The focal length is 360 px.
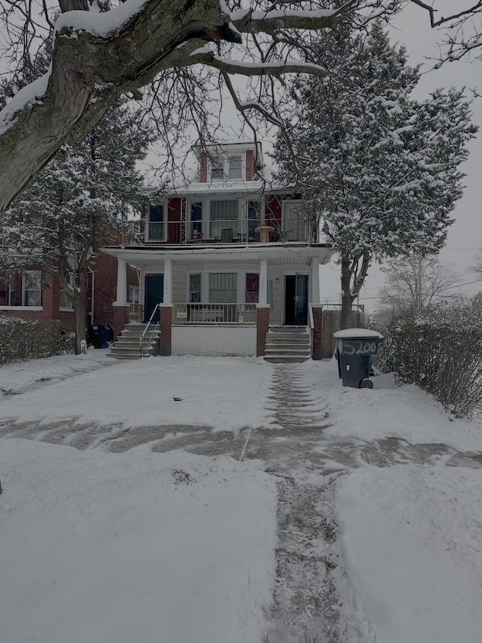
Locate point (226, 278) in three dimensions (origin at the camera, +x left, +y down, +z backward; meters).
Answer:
(0.67, -1.97, -16.76)

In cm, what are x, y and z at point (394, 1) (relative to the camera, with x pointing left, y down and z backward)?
(-203, -423, -485)

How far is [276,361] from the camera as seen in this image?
12.8m

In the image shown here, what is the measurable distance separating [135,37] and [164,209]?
51.3ft

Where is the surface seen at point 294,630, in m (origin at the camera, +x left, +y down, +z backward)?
(-0.28, 1.58, -1.86)

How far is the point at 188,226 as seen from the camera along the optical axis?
17088mm

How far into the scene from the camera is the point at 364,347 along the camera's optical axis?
24.3 ft

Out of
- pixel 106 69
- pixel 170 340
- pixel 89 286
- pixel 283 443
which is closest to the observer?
pixel 106 69

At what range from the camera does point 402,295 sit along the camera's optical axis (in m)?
39.8

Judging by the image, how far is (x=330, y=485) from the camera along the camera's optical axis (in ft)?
11.1

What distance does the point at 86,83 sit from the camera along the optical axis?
2.62m

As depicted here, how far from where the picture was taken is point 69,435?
4731 mm

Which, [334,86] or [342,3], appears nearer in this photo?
[342,3]

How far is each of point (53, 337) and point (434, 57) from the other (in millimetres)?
13462

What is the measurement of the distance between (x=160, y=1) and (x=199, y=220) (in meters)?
15.2

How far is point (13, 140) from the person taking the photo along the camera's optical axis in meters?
2.50

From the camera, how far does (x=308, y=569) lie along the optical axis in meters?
2.32

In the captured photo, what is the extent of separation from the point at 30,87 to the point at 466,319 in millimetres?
5867

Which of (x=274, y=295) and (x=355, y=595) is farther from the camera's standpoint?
(x=274, y=295)

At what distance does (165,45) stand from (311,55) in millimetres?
4747

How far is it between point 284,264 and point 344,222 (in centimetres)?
365

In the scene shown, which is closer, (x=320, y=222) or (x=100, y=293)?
(x=320, y=222)

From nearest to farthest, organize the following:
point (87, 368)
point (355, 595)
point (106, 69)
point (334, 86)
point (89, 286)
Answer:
point (355, 595)
point (106, 69)
point (334, 86)
point (87, 368)
point (89, 286)
